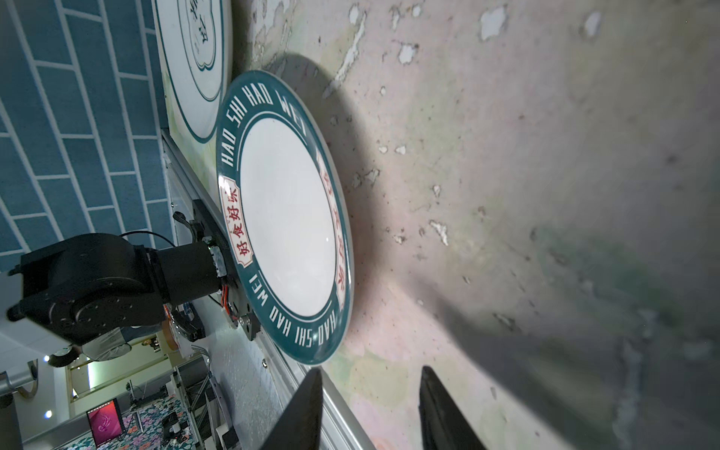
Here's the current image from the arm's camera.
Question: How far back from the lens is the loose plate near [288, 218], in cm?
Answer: The loose plate near [288, 218] sits about 18.0cm away.

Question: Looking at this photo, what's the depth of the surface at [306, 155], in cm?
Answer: I'd say 14.4cm.

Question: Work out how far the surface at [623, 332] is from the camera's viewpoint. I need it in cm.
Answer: Estimated at 6.8cm.

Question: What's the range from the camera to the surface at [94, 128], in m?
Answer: 0.392m, roughly.

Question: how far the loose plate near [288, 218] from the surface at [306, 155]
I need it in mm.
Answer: 52mm

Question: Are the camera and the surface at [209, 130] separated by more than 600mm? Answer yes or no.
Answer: No.

